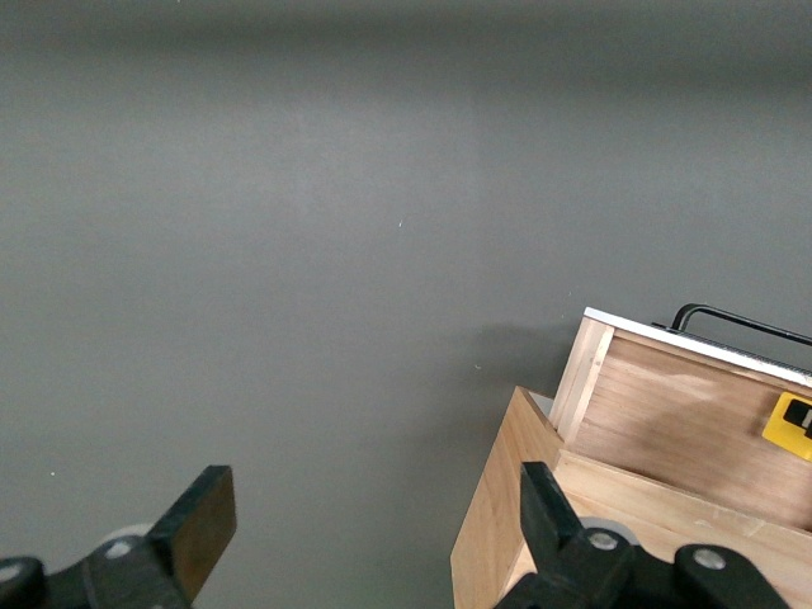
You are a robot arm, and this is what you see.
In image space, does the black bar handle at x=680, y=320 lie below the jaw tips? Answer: no
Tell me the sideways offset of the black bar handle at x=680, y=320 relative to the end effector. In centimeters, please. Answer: right: 26.6 cm
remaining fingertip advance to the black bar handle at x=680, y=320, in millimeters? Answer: 302 mm
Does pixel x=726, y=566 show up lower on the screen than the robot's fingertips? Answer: yes
